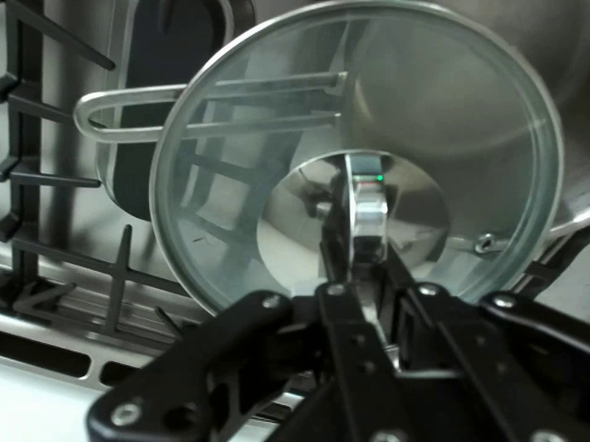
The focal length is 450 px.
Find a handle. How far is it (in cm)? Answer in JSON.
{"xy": [235, 89], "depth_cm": 16.8}
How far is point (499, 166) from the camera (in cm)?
18.4
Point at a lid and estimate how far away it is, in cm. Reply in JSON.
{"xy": [465, 145], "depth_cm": 18.1}
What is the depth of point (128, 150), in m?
0.414
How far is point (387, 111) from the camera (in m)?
0.175
